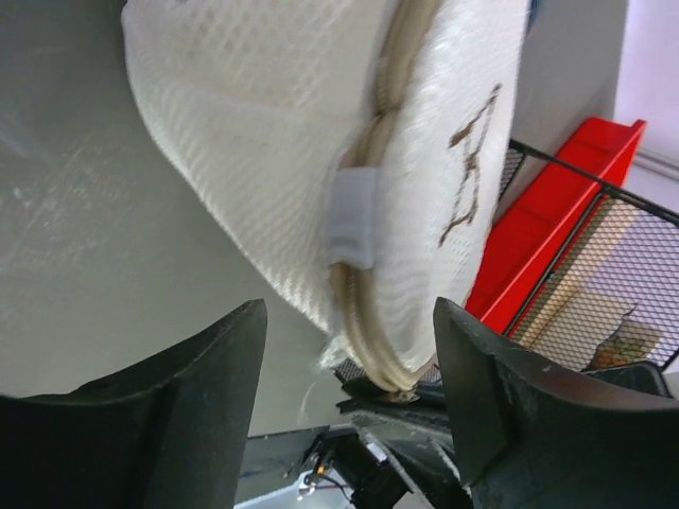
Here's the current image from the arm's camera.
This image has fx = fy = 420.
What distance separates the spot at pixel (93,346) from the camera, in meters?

Around 0.262 m.

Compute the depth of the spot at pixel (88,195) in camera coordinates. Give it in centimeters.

It's roughly 21.1 cm from the lens.

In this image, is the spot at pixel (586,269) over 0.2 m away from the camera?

Yep

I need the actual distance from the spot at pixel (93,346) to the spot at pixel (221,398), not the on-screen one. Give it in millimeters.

Best guess: 210 mm.

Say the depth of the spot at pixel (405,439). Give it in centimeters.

About 16.6 cm from the camera.

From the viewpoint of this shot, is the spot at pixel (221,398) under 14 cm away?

Yep

